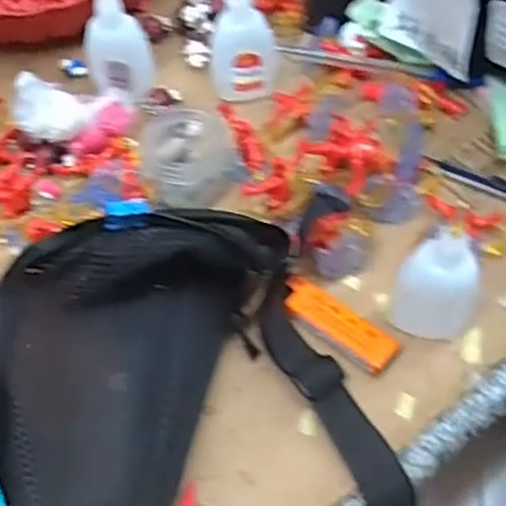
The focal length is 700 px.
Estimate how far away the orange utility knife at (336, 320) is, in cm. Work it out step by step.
Edge pixels: (290, 285), (392, 361)
Physical size across the line of sight ≈ 7.5 cm
Size in the image = √((392 - 290)² + (361 - 285)²) = 127 px
Distance from the camera = focal length × physical size / size in the image = 700 × 7.5 / 127 = 41.3 cm
